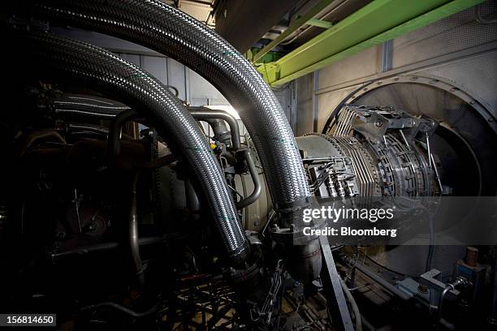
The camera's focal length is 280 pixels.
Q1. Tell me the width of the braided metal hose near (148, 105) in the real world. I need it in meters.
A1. I'd estimate 0.149m.

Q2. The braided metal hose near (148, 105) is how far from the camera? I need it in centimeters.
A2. Roughly 117.1cm.

